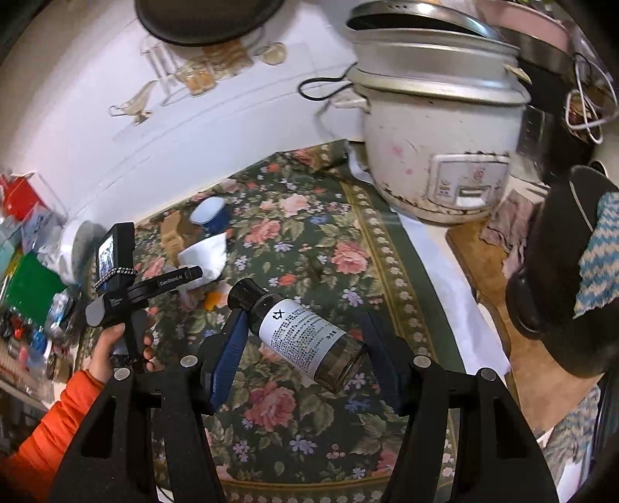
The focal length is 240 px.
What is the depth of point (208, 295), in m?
0.34
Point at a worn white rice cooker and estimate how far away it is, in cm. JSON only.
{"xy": [445, 100], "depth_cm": 15.4}
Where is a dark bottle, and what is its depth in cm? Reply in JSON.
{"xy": [321, 350], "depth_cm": 9.2}
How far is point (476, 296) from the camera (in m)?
0.21
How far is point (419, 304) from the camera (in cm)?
24.7
